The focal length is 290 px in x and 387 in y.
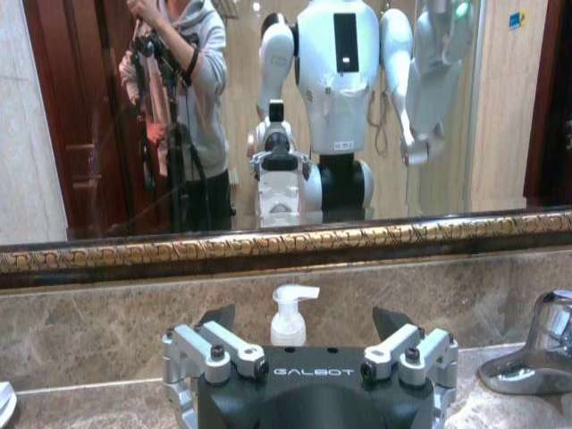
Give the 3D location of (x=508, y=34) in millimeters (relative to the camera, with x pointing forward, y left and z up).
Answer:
(1532, -1153, 710)

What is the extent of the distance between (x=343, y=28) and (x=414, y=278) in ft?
1.486

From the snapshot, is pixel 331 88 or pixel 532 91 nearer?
pixel 331 88

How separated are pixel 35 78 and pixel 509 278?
3.846 ft

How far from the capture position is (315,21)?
600 millimetres

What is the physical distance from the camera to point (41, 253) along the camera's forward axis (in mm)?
285

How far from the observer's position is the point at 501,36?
5.178ft

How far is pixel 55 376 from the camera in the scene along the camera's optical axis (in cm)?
32.3

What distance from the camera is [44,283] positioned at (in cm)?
29.6

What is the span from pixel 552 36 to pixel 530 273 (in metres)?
1.517

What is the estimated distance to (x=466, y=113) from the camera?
1853mm

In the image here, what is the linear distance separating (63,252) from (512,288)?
0.458 metres

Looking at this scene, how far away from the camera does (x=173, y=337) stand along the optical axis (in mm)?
137

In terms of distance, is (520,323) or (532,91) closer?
(520,323)

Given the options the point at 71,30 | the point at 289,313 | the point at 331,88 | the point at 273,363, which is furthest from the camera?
the point at 71,30

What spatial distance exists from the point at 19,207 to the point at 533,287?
109.1cm

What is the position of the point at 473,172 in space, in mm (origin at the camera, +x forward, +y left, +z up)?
(1812, -1144, 202)

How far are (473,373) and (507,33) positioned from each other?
178.7 cm

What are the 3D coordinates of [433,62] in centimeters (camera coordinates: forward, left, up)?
(48.3, -23.8, 19.0)

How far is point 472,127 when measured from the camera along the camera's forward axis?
1.812 metres

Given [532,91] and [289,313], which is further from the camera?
[532,91]

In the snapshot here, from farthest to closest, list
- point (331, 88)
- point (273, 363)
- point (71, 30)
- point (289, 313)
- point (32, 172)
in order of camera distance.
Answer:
point (71, 30) > point (32, 172) > point (331, 88) > point (289, 313) > point (273, 363)

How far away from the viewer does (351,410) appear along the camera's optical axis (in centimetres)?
9.0
